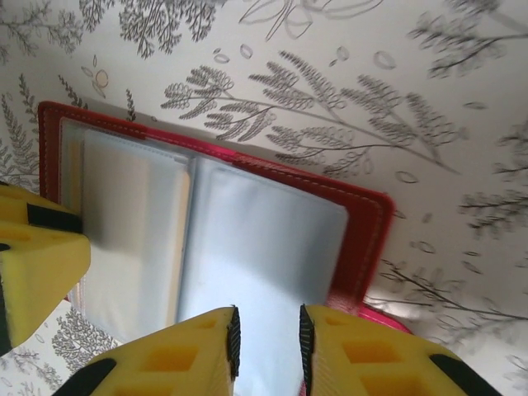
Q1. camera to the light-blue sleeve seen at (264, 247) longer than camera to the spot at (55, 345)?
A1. No.

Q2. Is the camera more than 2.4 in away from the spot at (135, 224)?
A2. Yes.

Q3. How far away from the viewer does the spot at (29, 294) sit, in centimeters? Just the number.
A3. 10.2

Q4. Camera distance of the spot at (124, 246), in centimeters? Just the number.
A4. 13.9

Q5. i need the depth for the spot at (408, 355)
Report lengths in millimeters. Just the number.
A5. 62

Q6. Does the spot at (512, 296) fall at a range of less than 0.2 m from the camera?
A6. Yes.

